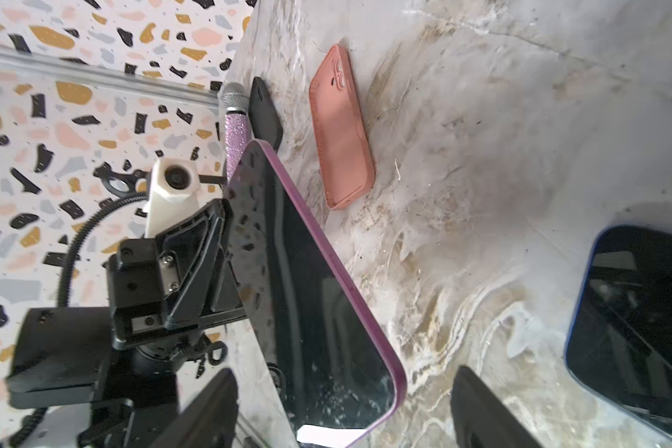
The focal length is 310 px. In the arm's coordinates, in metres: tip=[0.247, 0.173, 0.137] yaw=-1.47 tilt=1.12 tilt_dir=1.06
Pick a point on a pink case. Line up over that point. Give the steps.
Pink case: at (337, 121)
Spot straight below the gripper: (397, 367)
Error right in the image ~ -0.186 m
Error up in the image ~ 0.151 m
Image right, in the arm's axes = (cos(yaw), sin(yaw)) = (cos(-1.47), sin(-1.47)) = (0.101, -0.995)
Image up, in the arm's axes = (-sin(yaw), cos(yaw)) = (0.995, 0.101)
Move = error right * image right + error up * image up = -0.186 * (0.101, -0.995) + 0.151 * (0.995, 0.101) = (0.131, 0.200) m
Goal = tip + move = (0.247, 0.173) + (0.131, 0.200) = (0.378, 0.373) m
Distance to move = sqrt(0.131**2 + 0.200**2) = 0.239 m
Lined up to begin with (within 0.02 m)? 0.239 >= 0.02, so no
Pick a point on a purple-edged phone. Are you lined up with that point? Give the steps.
Purple-edged phone: at (334, 365)
Spot straight below the gripper: (397, 367)
Error right in the image ~ -0.028 m
Error up in the image ~ -0.007 m
Image right, in the arm's axes = (cos(yaw), sin(yaw)) = (cos(-1.47), sin(-1.47)) = (0.101, -0.995)
Image up, in the arm's axes = (-sin(yaw), cos(yaw)) = (0.995, 0.101)
Move = error right * image right + error up * image up = -0.028 * (0.101, -0.995) + (-0.007) * (0.995, 0.101) = (-0.010, 0.027) m
Goal = tip + move = (0.247, 0.173) + (-0.010, 0.027) = (0.237, 0.200) m
Distance to move = sqrt((-0.010)**2 + 0.027**2) = 0.029 m
Lined up (within 0.02 m)? 0.029 >= 0.02, so no
